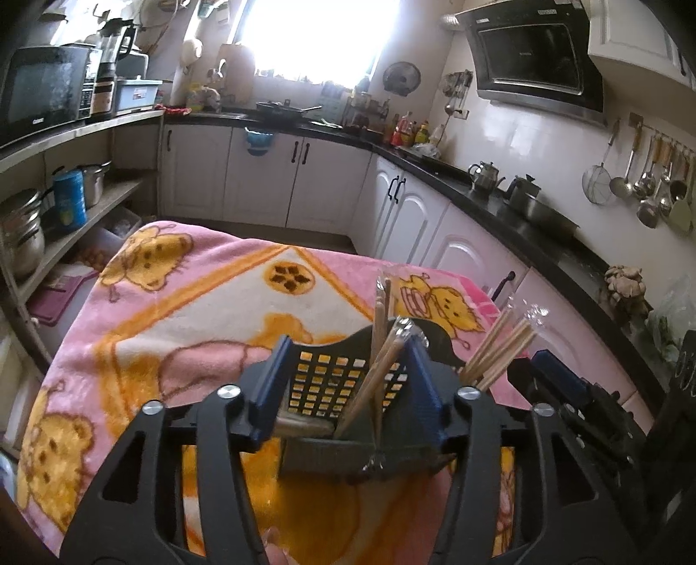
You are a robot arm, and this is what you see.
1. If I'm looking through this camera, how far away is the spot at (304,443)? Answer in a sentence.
In this image, the depth of the spot at (304,443) is roughly 14.7 centimeters.
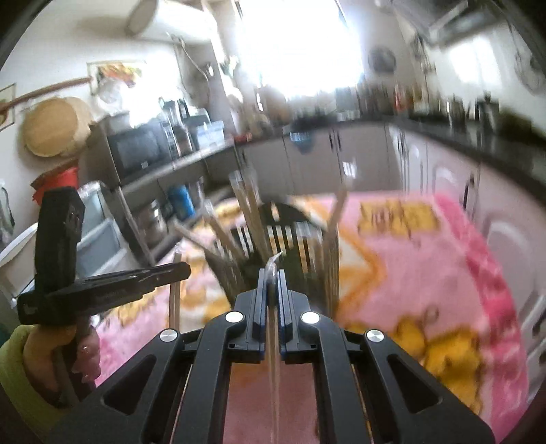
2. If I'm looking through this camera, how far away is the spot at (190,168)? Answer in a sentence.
In this image, the depth of the spot at (190,168) is roughly 175.1 centimeters.
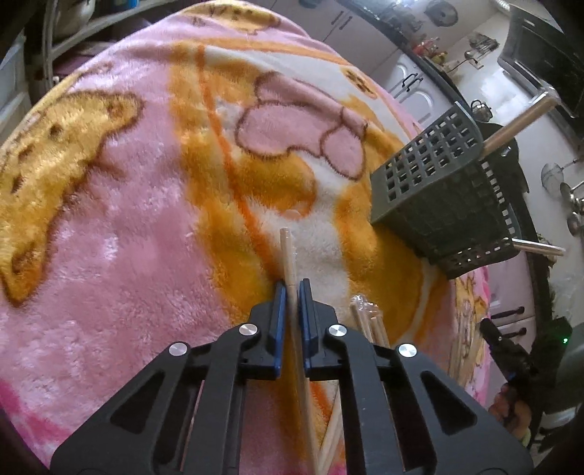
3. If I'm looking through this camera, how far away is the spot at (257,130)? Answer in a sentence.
In this image, the depth of the spot at (257,130) is roughly 15.8 centimeters.
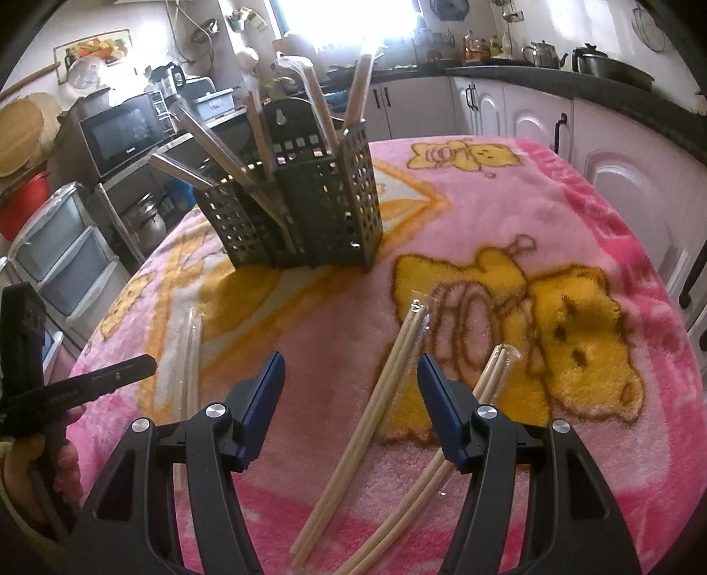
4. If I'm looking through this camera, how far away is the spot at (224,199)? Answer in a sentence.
In this image, the depth of the spot at (224,199) is roughly 23.8 centimeters.
